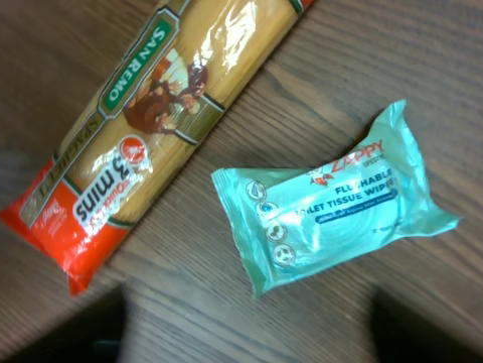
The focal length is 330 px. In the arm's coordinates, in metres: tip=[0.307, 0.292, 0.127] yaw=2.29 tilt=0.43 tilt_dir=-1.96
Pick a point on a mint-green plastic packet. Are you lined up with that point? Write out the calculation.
Mint-green plastic packet: pixel (313, 217)
Going straight down, the gripper lands at: (281, 229)
Error right in the picture ≈ 0.019 m
Error up in the picture ≈ 0.008 m
Picture right, in the arm's axes = (cos(yaw), sin(yaw)) = (cos(2.29), sin(2.29)) = (-0.659, 0.752)
Picture up, in the arm's axes = (-sin(yaw), cos(yaw)) = (-0.752, -0.659)
Move = error right · picture right + error up · picture up = 0.019 · (-0.659, 0.752) + 0.008 · (-0.752, -0.659) = (-0.019, 0.009) m
Goal = tip + move = (0.307, 0.292) + (-0.019, 0.009) = (0.288, 0.301) m
Distance to move = √((-0.019)² + 0.009²) = 0.021 m
Lined up (within 0.02 m)? 0.021 ≥ 0.02, so no
